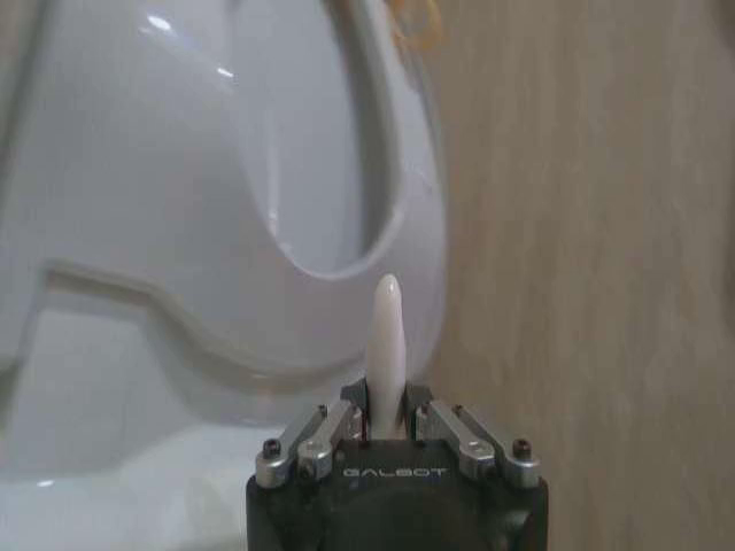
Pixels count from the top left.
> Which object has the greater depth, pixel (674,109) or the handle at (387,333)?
Pixel (674,109), I'd say.
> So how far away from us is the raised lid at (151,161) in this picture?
Estimated at 21.9 centimeters.
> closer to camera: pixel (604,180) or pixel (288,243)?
Pixel (288,243) is the nearer one.
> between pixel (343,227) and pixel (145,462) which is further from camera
Pixel (343,227) is more distant.
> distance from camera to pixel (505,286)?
Roughly 70.1 centimeters from the viewpoint.
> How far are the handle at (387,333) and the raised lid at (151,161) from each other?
Best guess: 15.9 centimeters.
